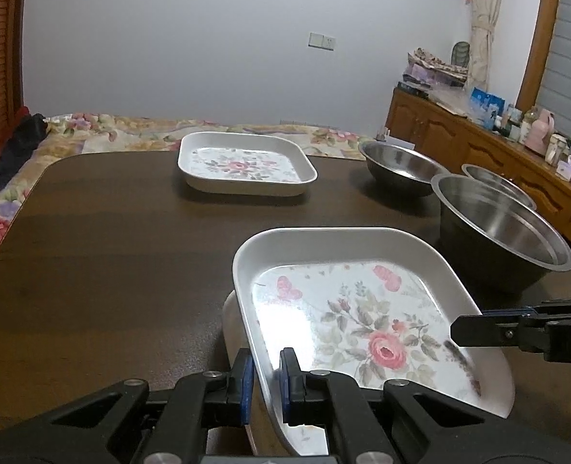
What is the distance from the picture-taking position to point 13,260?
0.695 feet

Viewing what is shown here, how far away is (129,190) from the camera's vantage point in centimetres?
32.4

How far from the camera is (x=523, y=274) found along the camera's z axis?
25.0 cm

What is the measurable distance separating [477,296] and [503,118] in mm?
1883

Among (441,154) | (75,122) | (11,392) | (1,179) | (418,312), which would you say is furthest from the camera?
(441,154)

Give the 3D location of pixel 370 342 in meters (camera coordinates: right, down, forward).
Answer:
(0.045, 0.057, 0.179)

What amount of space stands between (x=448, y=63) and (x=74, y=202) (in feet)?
8.424

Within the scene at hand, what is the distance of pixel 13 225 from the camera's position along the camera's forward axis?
0.247 m

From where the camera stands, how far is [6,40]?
746 mm

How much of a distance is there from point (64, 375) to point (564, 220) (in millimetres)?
1521

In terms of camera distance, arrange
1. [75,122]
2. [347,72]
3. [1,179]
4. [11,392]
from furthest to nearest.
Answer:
[347,72], [75,122], [1,179], [11,392]

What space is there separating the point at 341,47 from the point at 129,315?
7.210ft

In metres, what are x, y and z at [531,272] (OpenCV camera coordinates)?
(0.203, 0.027, 0.243)

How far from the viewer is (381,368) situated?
16.7cm

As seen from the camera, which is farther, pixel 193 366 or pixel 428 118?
pixel 428 118

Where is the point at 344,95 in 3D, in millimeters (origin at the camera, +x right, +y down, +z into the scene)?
(379, -882, 2168)

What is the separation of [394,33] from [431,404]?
243.1 centimetres

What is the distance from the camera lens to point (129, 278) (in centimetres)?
22.3

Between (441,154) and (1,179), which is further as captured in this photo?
(441,154)

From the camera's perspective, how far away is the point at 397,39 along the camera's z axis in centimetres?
201.6

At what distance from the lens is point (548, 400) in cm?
18.8

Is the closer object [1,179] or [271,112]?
[1,179]

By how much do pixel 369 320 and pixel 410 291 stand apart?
0.044 metres
